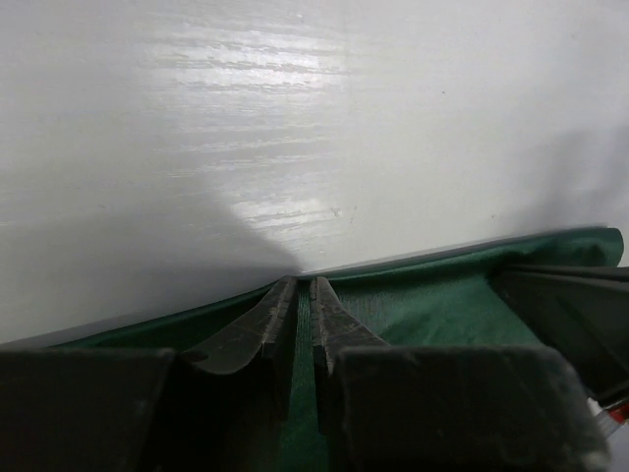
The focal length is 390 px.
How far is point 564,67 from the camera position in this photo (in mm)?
194

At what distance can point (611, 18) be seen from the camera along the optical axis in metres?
0.200

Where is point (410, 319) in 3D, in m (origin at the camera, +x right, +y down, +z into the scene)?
(0.048, 0.040, 0.199)

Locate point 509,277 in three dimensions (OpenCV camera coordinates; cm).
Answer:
(11.0, 2.1, 21.9)

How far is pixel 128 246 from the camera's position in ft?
0.363

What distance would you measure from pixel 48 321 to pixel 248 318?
0.189 ft

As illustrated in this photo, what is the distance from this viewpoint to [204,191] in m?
0.117

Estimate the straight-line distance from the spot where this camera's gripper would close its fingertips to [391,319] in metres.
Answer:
0.063

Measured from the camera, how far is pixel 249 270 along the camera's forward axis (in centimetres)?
13.6

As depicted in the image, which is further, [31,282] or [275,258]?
[275,258]

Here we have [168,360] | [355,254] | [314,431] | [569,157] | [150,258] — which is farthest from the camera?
[569,157]

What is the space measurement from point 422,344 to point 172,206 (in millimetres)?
153

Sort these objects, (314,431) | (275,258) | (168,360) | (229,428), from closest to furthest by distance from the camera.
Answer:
(168,360)
(229,428)
(275,258)
(314,431)

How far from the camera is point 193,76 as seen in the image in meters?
0.103

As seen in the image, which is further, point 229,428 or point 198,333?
point 198,333

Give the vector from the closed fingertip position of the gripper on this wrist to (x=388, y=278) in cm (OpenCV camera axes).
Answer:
(3.9, 0.1, 2.9)

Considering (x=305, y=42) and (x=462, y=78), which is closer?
(x=305, y=42)

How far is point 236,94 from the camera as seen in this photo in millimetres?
111

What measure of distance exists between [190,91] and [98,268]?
5.6cm

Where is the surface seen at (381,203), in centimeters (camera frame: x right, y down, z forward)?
(2.7, -1.6, 16.0)

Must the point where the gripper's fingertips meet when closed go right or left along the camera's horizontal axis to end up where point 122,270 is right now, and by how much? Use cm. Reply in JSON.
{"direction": "left", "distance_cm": 5.1}

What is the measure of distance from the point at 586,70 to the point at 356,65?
6.15 inches

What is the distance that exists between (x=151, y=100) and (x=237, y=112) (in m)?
0.024

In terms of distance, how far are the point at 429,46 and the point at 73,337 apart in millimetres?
155

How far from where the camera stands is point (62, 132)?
92 mm

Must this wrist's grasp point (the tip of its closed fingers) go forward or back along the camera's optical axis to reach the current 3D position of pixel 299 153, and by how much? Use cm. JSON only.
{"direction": "back", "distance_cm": 1.9}

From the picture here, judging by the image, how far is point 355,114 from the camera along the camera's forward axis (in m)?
0.136
